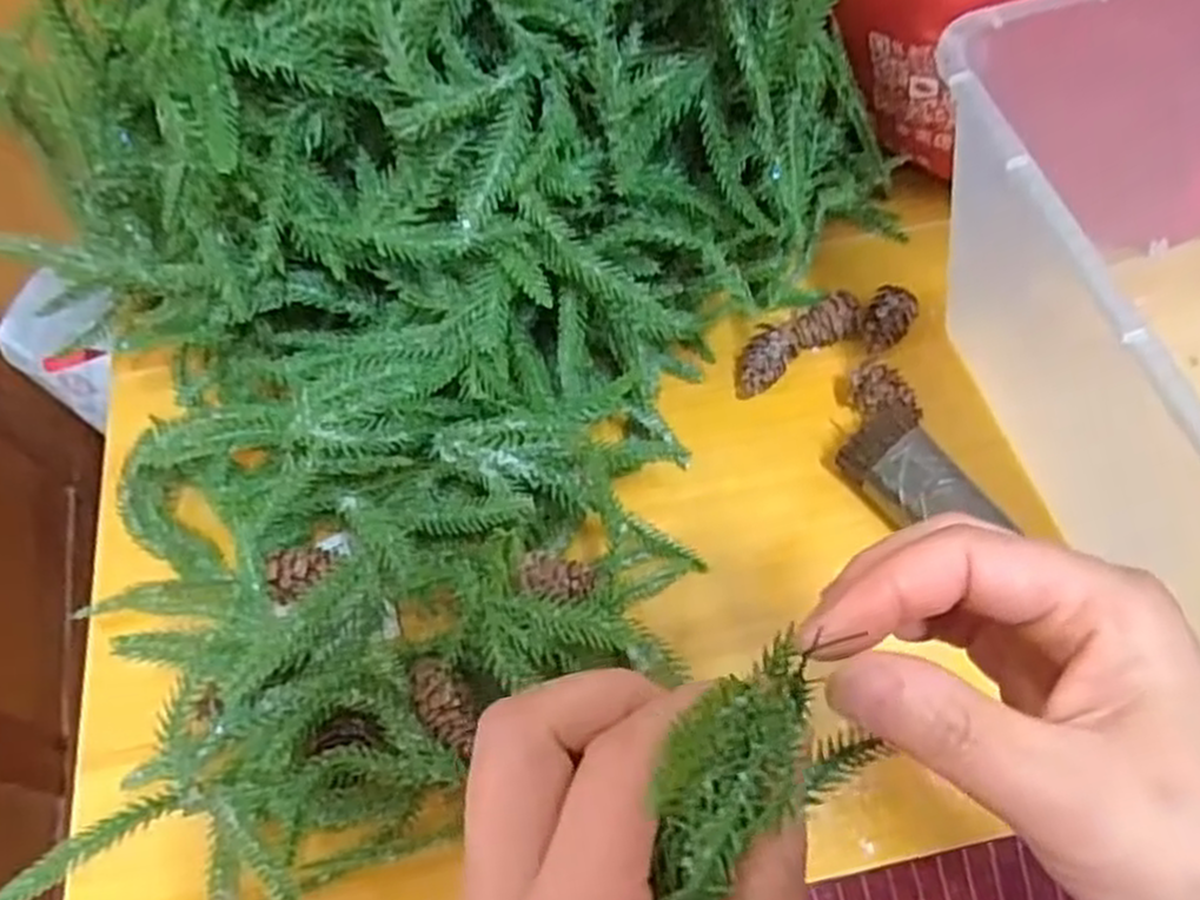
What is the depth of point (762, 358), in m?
0.418
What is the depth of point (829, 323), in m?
0.423
